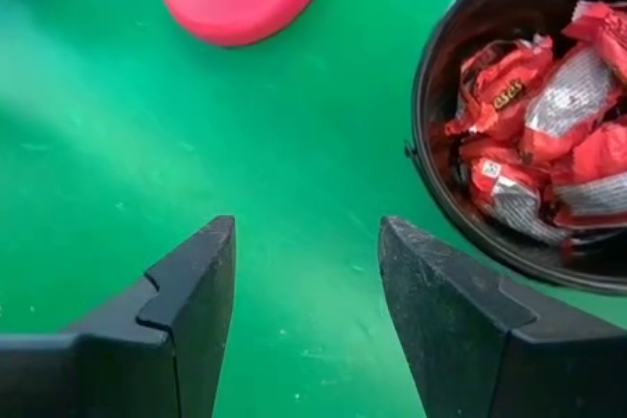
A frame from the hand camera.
[request] how much do we translate the arm in the plane at right angles to the fingers to target the black cup seen at (x=584, y=99)
A rough figure will do. Say it as you would aloud.
[reply] right: fifteen centimetres, up: one centimetre
[request] how far is the black cup seen at (x=584, y=99) in front of gripper along the direction its pointing
A rough figure will do. Say it as you would aloud.
[reply] thirteen centimetres
